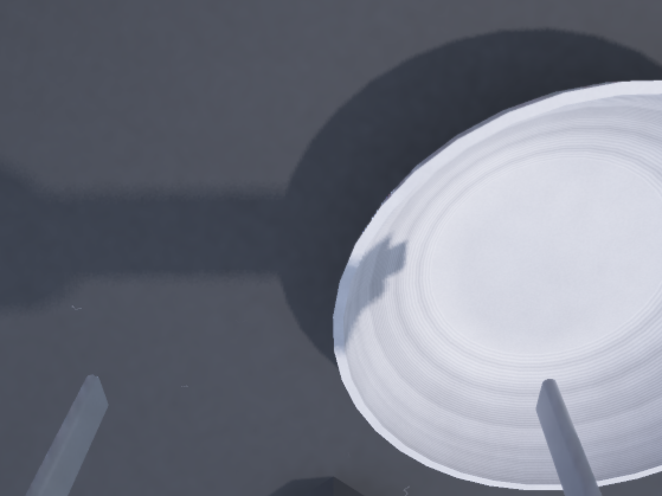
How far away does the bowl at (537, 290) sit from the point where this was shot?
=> 0.199 meters
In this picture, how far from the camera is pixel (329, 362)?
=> 0.225 meters
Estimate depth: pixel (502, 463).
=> 0.206 meters
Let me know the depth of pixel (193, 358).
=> 0.225 meters
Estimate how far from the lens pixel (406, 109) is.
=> 0.170 meters
